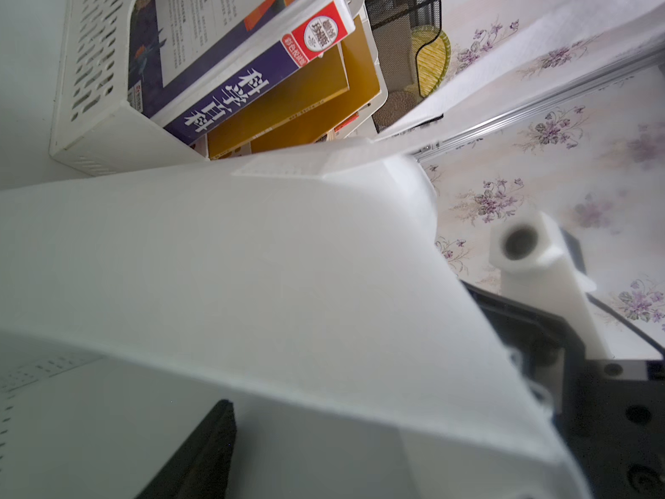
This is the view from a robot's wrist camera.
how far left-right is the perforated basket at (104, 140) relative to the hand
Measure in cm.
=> 17.2 centimeters to the left
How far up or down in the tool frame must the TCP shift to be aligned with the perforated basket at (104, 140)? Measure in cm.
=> 5.9 centimeters up
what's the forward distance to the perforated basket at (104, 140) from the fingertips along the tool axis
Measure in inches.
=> 6.9 inches
